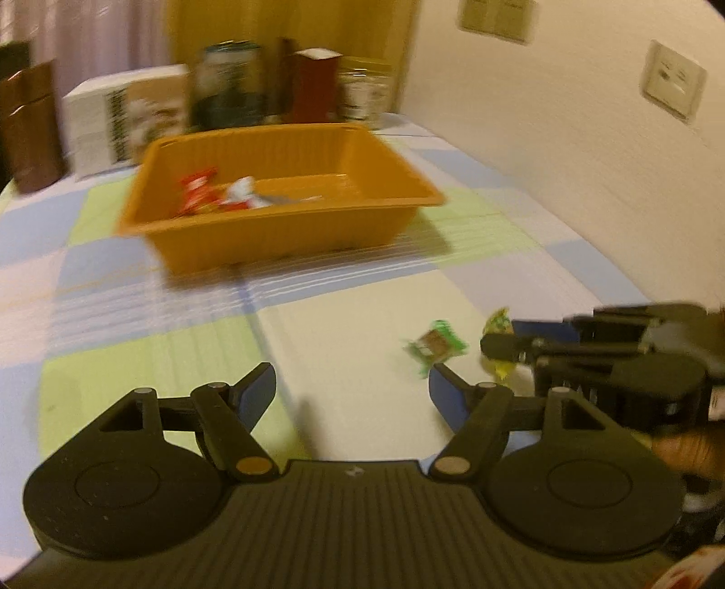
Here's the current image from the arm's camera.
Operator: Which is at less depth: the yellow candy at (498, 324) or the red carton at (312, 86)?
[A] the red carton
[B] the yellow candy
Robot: [B]
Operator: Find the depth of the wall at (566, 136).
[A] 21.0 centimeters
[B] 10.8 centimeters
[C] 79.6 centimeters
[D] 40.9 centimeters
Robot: [D]
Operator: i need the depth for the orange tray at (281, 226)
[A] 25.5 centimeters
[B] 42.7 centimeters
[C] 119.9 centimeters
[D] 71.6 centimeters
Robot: [A]
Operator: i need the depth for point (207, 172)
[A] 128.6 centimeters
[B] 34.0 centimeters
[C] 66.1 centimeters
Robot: [B]
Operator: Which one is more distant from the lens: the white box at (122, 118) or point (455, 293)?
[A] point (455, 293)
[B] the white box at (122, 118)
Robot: [B]
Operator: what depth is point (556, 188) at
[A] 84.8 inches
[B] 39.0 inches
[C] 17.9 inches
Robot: [C]
